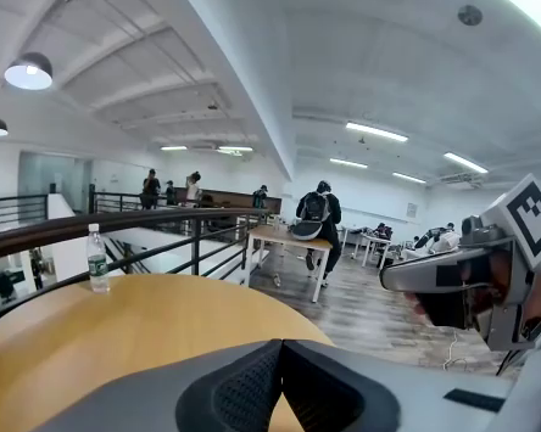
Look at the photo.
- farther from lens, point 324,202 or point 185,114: Point 185,114.
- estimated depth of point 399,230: 5.44m.
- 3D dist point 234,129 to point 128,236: 4.50m.
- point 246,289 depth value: 0.70m.
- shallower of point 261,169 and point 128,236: Point 128,236.
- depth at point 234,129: 5.85m.
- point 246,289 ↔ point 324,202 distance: 1.88m.
